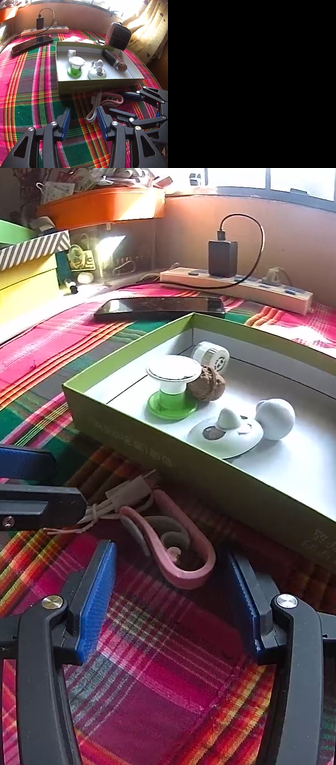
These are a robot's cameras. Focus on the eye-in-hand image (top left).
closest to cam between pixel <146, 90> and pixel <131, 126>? pixel <131, 126>
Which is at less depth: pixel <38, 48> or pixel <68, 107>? pixel <68, 107>
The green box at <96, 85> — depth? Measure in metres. 0.144 m
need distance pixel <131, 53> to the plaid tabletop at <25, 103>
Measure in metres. 0.578 m
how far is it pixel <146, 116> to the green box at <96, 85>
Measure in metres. 0.174 m
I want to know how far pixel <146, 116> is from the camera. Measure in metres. 0.156 m
